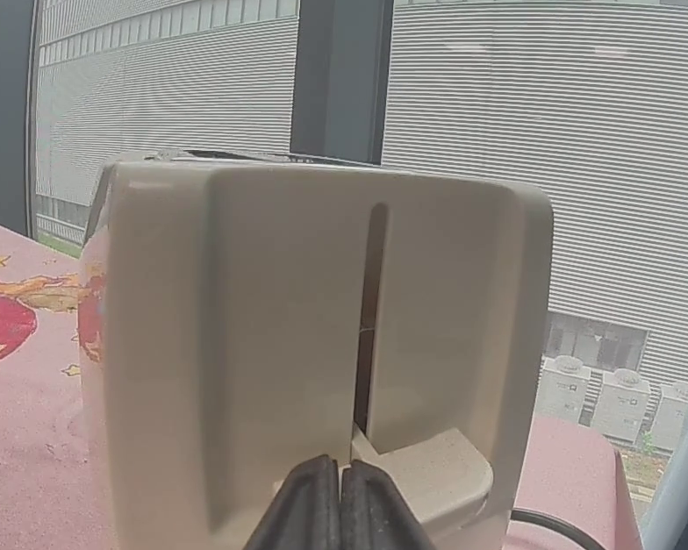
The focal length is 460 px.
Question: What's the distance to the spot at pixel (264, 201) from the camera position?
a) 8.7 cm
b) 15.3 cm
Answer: a)

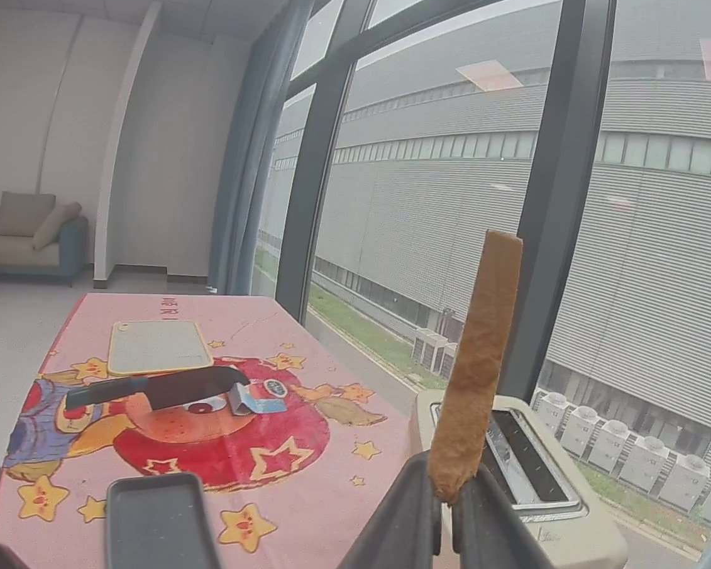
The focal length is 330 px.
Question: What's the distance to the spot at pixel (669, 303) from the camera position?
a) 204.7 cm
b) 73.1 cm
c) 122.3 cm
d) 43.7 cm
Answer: d)

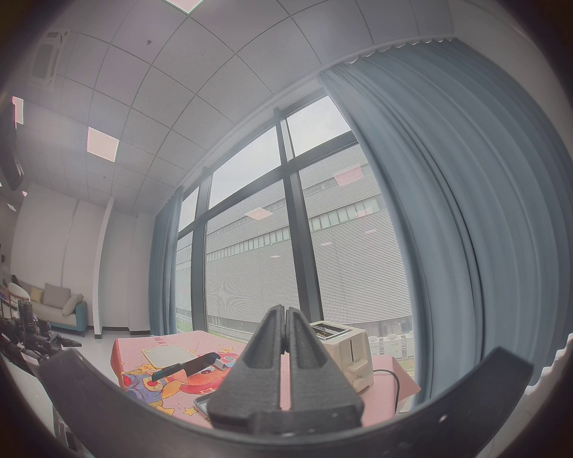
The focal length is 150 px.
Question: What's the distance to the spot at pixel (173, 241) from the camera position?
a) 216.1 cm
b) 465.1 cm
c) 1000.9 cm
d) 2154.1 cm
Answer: a)

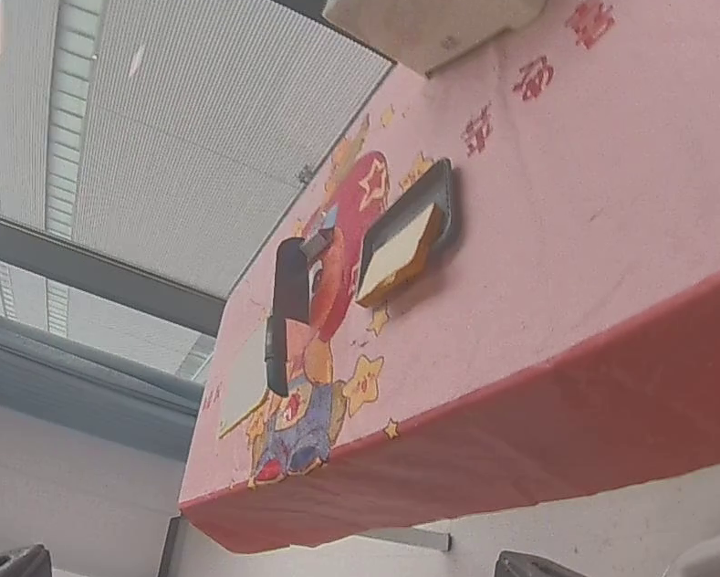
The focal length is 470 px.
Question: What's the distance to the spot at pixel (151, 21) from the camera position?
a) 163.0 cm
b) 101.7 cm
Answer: b)

